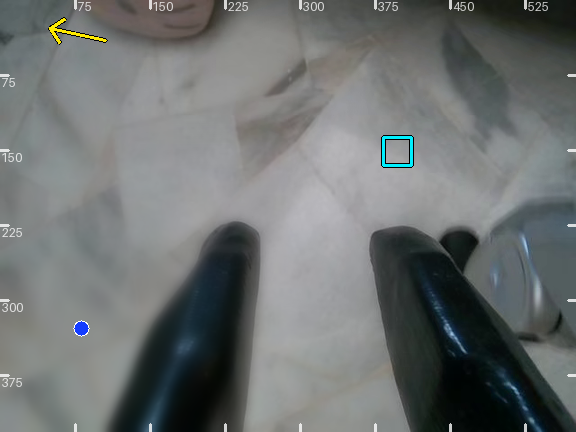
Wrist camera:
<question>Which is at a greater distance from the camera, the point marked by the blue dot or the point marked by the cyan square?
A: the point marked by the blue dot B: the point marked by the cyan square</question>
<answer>A</answer>
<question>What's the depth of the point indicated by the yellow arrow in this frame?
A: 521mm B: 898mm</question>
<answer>B</answer>
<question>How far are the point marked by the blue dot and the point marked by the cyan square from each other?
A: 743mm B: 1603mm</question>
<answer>A</answer>
